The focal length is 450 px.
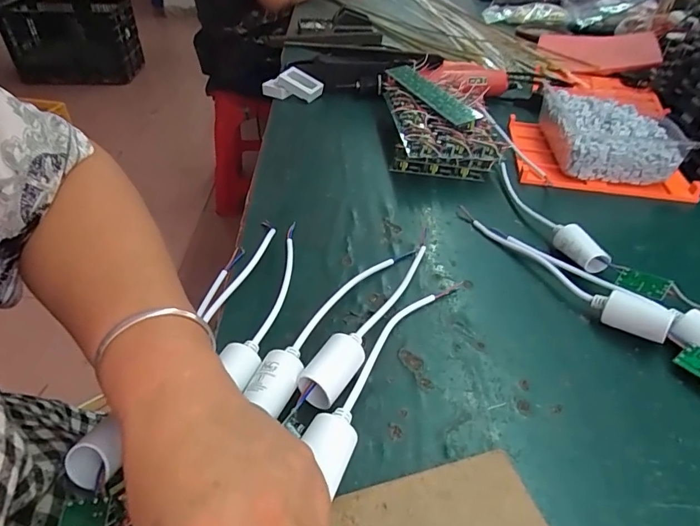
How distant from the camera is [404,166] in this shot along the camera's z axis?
521 millimetres

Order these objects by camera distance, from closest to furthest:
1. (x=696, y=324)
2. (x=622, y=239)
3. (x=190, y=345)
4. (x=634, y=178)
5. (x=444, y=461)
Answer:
1. (x=190, y=345)
2. (x=444, y=461)
3. (x=696, y=324)
4. (x=622, y=239)
5. (x=634, y=178)

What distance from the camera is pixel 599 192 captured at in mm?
507

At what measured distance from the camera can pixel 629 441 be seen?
0.898 ft

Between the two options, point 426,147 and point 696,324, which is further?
point 426,147

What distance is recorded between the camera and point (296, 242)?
415 mm

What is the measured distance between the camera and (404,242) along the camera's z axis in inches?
16.41

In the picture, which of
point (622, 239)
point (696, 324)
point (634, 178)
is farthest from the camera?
point (634, 178)

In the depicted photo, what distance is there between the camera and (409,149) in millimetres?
498

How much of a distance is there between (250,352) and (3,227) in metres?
0.152

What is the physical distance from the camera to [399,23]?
3.672ft

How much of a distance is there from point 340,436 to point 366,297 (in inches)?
5.25

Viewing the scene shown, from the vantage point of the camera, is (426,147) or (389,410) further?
(426,147)

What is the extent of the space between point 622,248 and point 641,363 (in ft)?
0.487

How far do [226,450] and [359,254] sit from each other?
23.9 cm

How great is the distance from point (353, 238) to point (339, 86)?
0.386 metres

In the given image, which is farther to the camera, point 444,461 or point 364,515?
point 444,461

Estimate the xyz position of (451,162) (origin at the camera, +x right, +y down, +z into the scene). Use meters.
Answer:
(0.115, -0.114, 0.504)

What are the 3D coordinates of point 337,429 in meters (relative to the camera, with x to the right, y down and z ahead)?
(-0.007, 0.094, 0.252)

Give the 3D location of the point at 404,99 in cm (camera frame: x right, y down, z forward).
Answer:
(7.1, -21.4, 58.2)

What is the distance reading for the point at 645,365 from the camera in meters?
0.319

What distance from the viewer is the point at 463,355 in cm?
32.1

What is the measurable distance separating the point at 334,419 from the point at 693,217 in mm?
447
